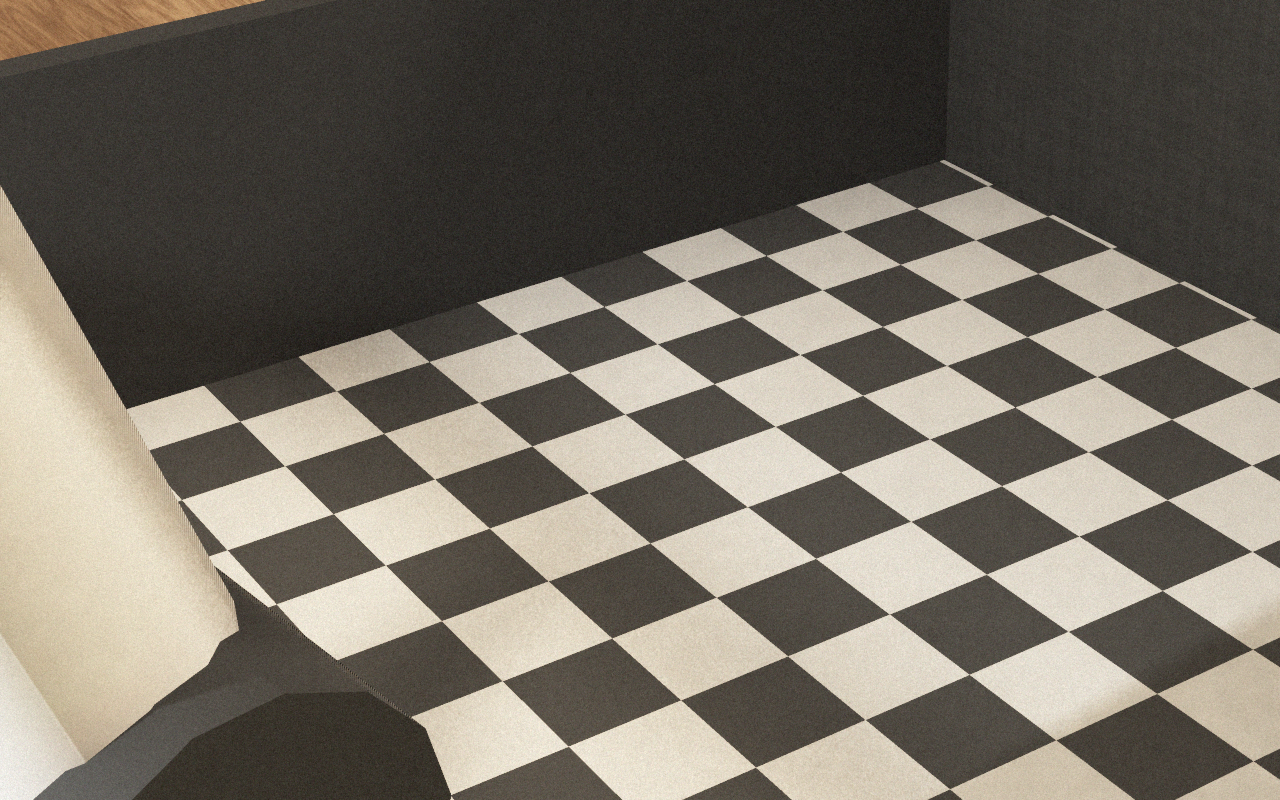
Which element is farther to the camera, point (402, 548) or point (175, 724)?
point (402, 548)

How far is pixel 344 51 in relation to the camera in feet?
3.48

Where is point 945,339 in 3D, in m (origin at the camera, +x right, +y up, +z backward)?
(0.144, 0.029, -1.107)

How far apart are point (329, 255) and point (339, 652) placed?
0.858ft

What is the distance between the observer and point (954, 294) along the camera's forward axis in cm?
114.8

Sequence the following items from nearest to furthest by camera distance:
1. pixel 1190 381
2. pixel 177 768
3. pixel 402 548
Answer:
pixel 177 768, pixel 402 548, pixel 1190 381

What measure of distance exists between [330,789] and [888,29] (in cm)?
80.9

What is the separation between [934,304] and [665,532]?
240mm

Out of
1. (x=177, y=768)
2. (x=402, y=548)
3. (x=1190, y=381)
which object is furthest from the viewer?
(x=1190, y=381)

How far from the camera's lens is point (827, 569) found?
36.97 inches

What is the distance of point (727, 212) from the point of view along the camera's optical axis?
1222 mm

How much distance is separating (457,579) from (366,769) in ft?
1.44

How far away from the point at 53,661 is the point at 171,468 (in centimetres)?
57.5

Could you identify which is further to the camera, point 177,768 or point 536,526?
point 536,526

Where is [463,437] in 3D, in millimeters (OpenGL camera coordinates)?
(-79, -17, -1042)

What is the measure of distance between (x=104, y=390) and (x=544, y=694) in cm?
42.9

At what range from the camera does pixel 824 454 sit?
3.340ft

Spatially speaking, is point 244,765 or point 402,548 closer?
point 244,765

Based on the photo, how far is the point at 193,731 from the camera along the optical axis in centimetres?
47.0

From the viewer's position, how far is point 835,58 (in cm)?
122.0

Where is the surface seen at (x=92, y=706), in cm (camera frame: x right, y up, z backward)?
(-11.0, -6.1, -47.0)

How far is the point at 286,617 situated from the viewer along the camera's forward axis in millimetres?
922

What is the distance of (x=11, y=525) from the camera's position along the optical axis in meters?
0.44
